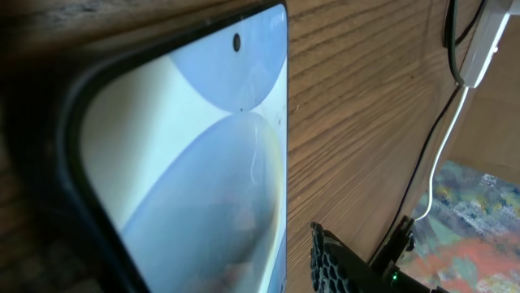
<question>Looking at the image, does the phone sit to the right of the end effector?</question>
<answer>no</answer>
